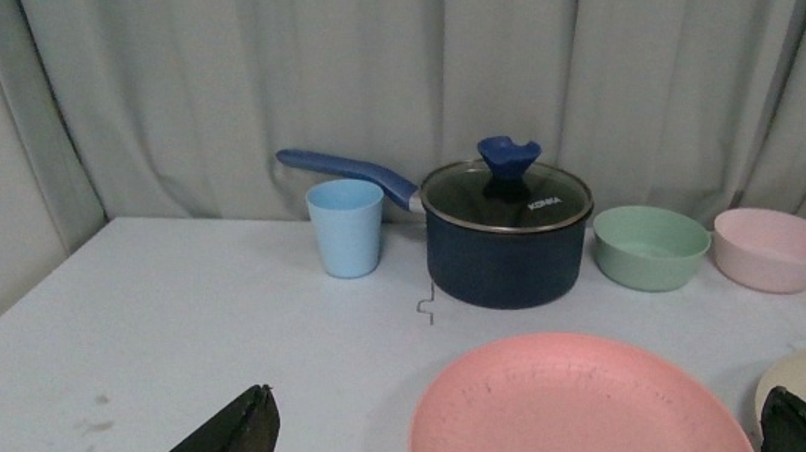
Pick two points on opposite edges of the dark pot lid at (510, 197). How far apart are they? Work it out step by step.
Actual size ≈ 16.5 cm
Opposite edges: (421, 193), (591, 202)
Size in the image = √((591 − 421)² + (202 − 193)²) = 170 px
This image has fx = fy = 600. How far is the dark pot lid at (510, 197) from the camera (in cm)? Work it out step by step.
Distance from the camera = focal length × actual size ÷ size in the image = 600 × 16.5 ÷ 170 = 58.2 cm
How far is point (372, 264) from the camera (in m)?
0.633
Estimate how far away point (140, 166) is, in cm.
68.0
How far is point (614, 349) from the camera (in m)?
0.496
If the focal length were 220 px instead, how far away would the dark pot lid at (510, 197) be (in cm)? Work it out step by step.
Distance from the camera = focal length × actual size ÷ size in the image = 220 × 16.5 ÷ 170 = 21.4 cm
